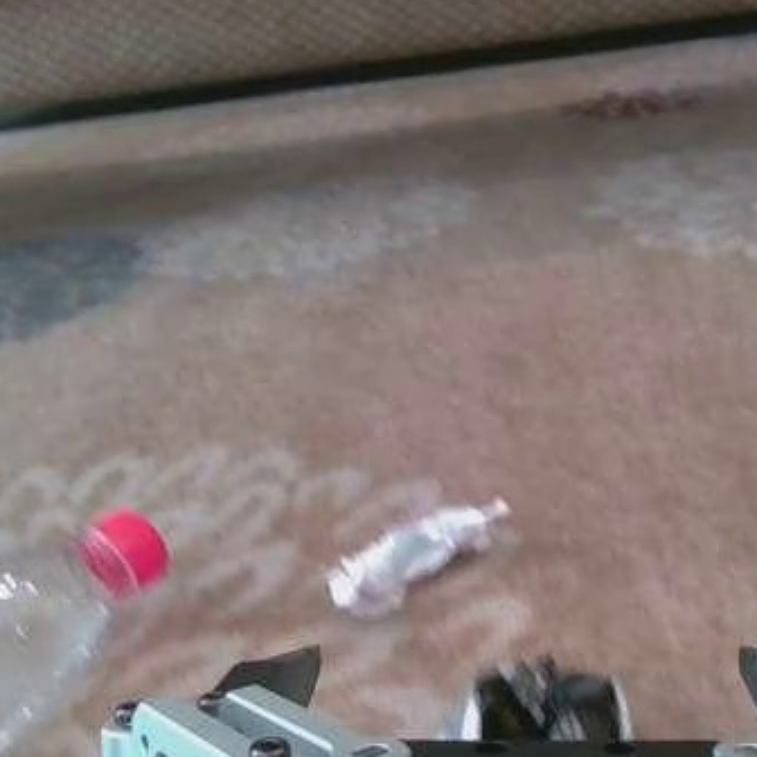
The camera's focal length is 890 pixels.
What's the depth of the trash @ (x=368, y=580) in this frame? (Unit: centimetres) 33.9 centimetres
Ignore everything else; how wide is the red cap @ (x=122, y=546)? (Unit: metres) 0.032 metres
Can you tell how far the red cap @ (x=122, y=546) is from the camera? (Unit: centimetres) 33.9 centimetres
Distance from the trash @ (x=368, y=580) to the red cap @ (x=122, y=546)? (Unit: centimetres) 9.6 centimetres
